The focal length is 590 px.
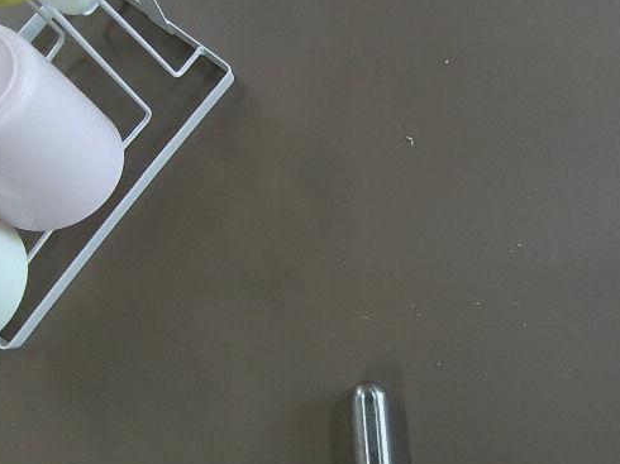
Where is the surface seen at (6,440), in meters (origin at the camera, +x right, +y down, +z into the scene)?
(-0.187, 0.129, 0.377)

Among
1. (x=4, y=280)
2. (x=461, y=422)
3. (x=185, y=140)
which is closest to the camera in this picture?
(x=4, y=280)

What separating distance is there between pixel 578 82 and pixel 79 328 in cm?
37.6

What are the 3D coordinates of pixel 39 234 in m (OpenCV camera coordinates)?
(-0.174, 0.002, 0.392)

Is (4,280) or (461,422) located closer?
(4,280)

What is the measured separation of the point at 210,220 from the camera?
395mm

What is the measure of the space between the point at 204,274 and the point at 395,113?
16.9 cm

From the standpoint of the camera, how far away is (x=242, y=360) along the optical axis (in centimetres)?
38.1

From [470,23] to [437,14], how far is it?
0.96 inches

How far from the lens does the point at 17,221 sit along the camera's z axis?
297mm

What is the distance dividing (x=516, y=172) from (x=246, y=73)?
0.198m

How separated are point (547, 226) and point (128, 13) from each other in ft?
1.064

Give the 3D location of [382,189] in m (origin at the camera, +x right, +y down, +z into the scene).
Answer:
(0.049, -0.029, 0.395)

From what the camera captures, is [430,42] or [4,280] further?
[430,42]

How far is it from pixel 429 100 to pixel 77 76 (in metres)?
0.241

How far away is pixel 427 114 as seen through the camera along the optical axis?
0.402 m

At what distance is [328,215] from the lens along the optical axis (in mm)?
393

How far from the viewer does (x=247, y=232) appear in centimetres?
39.3

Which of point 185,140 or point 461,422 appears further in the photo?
point 185,140

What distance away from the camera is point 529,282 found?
384mm

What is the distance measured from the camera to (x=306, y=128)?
402mm

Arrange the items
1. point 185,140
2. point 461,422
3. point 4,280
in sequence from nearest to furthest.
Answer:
point 4,280 < point 461,422 < point 185,140

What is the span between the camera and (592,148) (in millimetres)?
396
